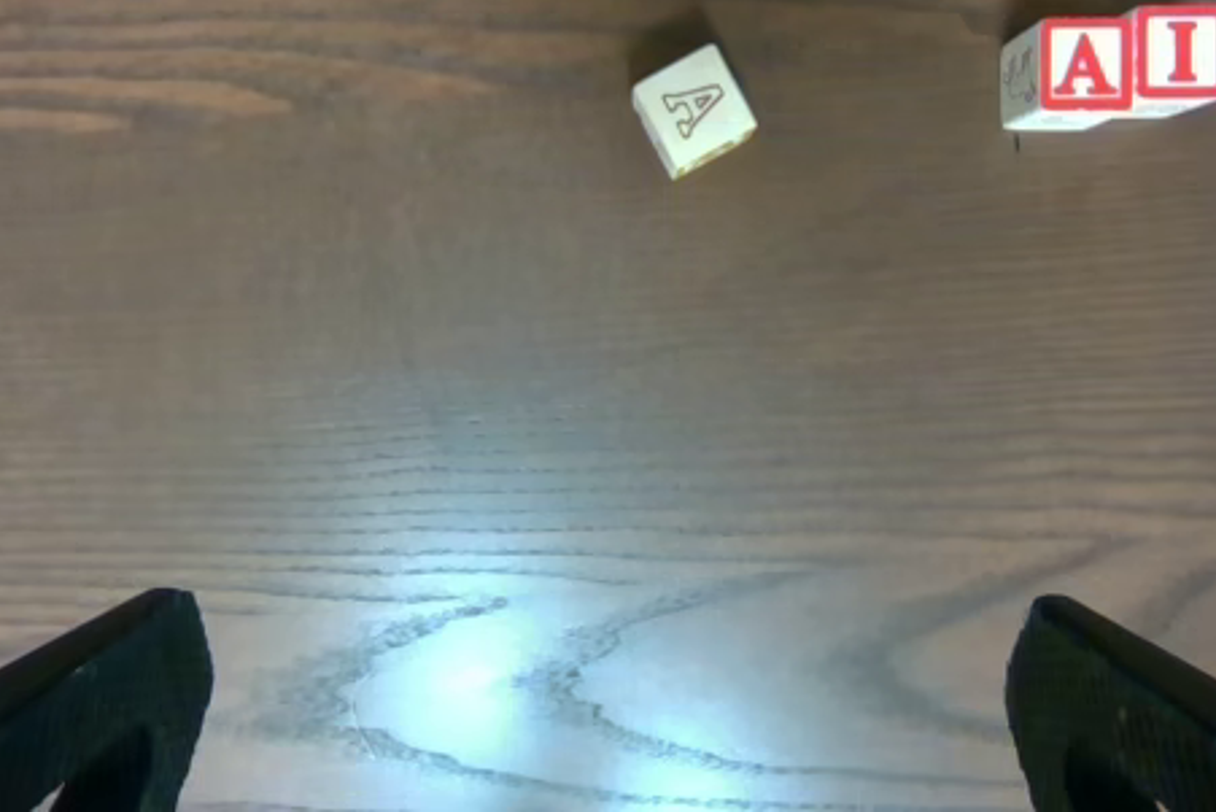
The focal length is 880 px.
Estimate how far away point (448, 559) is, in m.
0.315
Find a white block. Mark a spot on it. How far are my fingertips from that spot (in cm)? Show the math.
Where the fingertips would meet: pixel (591, 637), depth ≈ 9.5 cm
White block: pixel (691, 106), depth ≈ 28.0 cm
Forward = object depth − fingertip depth = 28.0 − 9.5 = 18.5 cm
Right of the fingertips ≈ 3.0 cm
Down from the fingertips ≈ -10.4 cm
Straight-line distance = √(forward² + right² + down²) = √(18.5² + 3.0² + (-10.4)²) = 21.4 cm
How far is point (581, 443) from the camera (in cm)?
31.4
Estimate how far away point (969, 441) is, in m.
0.311
